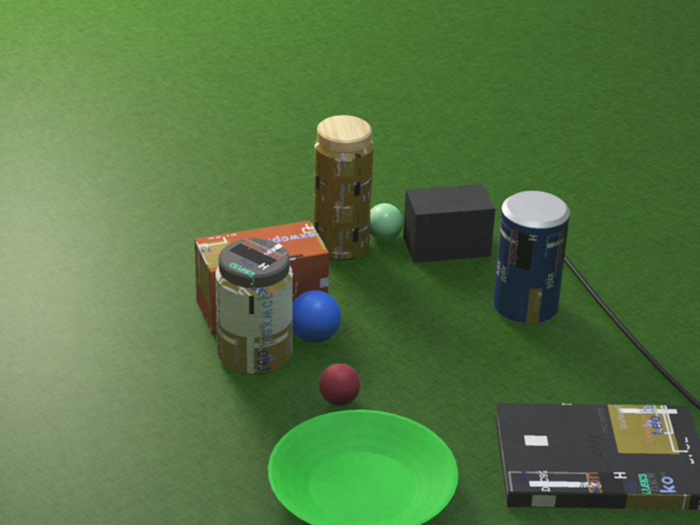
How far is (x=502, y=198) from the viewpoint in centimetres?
182.7

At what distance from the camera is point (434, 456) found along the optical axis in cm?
142.8

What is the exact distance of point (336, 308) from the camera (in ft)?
5.16

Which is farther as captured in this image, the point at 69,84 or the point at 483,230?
the point at 69,84

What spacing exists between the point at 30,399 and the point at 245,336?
0.678ft

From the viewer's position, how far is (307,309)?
1560mm

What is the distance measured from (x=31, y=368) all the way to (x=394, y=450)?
0.36 metres

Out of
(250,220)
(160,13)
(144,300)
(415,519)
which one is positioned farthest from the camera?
(160,13)

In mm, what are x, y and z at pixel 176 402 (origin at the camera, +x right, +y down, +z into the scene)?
(-162, 130, 1508)

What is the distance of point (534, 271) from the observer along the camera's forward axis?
1.58m

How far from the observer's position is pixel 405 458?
1440 millimetres

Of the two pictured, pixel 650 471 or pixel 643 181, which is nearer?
pixel 650 471

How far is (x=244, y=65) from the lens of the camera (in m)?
2.08

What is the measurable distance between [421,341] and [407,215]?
180 millimetres

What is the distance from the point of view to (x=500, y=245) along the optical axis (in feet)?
5.24

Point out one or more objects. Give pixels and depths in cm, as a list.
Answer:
- ball (385,222): 172.1 cm

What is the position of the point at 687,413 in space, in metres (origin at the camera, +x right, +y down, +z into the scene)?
(0.309, 0.139, 1.488)

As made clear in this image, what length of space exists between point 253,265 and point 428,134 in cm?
51.2
